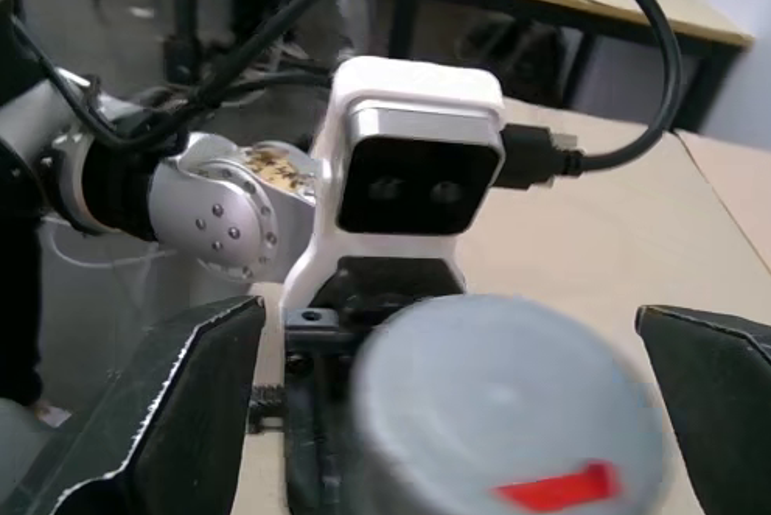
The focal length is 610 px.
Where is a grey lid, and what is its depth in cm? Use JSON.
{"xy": [487, 394], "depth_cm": 9.0}
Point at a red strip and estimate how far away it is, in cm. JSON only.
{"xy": [591, 484], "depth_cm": 8.4}
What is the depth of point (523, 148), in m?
0.180
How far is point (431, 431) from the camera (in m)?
0.084
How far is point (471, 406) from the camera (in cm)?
8.8
